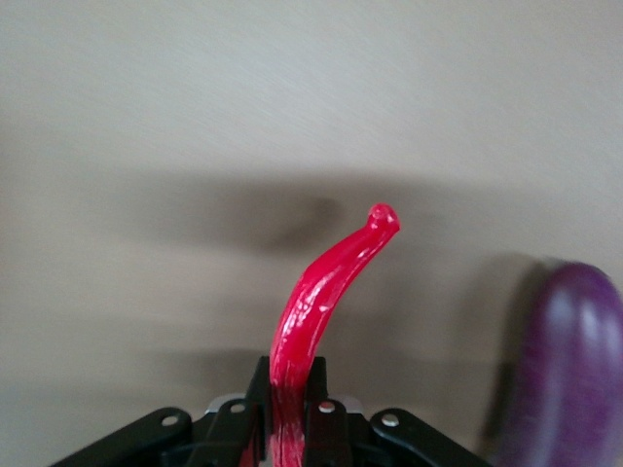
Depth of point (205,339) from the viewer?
0.168 metres
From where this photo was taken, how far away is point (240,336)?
0.168 metres
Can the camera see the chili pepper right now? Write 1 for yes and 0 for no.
1
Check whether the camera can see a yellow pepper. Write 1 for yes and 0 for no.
0
